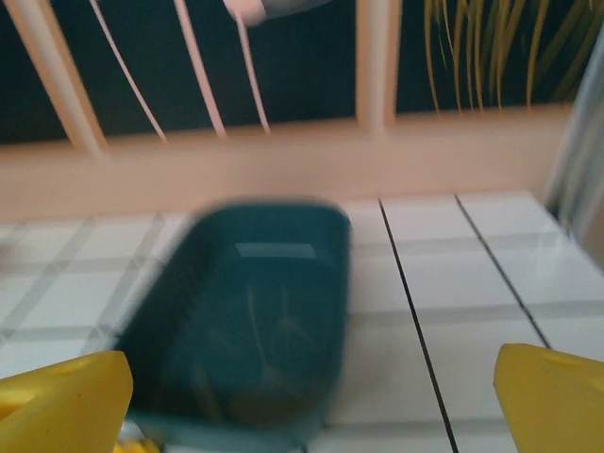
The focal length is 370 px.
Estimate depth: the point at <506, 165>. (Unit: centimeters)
47 cm.
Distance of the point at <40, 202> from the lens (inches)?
20 in.
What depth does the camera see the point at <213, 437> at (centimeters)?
22 cm.
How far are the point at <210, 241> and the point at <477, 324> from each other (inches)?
11 in.
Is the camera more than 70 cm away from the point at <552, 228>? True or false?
False.
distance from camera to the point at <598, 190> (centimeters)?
44 cm.
